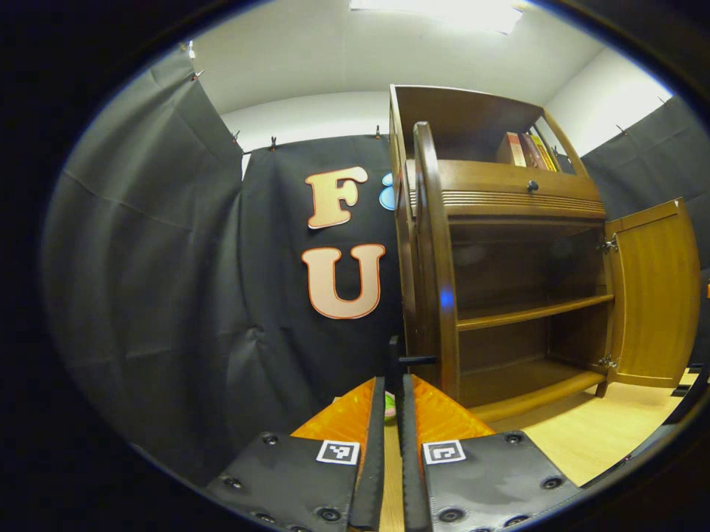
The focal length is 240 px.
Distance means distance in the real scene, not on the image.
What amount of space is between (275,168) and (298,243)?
17.85 inches

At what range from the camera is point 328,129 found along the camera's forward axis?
1.094 metres

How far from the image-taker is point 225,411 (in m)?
0.526

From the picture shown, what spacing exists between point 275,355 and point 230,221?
610 millimetres

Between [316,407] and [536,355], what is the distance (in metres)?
0.980

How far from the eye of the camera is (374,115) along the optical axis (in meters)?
1.113

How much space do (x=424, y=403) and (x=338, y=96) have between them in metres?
1.994

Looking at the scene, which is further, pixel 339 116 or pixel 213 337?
pixel 339 116

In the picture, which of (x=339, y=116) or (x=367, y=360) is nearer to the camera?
(x=367, y=360)

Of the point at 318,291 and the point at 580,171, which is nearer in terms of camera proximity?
the point at 580,171

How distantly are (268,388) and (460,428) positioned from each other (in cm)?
89.7

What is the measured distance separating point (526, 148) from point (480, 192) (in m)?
0.460

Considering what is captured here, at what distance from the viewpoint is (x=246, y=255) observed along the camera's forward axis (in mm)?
853

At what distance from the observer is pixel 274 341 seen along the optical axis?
34.36 inches

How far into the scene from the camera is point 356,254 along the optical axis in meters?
0.892

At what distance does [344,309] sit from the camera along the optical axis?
89.3 centimetres

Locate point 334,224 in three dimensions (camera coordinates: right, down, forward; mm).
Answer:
(-83, -183, 920)

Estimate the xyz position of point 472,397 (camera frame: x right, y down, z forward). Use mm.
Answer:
(330, 449, 537)

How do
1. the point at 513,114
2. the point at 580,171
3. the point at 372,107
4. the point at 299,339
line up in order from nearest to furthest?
the point at 580,171, the point at 513,114, the point at 299,339, the point at 372,107

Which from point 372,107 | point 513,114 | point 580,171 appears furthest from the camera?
point 372,107

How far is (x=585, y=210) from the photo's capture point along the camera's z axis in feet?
1.178

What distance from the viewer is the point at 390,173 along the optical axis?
942 millimetres

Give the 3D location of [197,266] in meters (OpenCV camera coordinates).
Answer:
(-0.474, -0.001, 0.591)
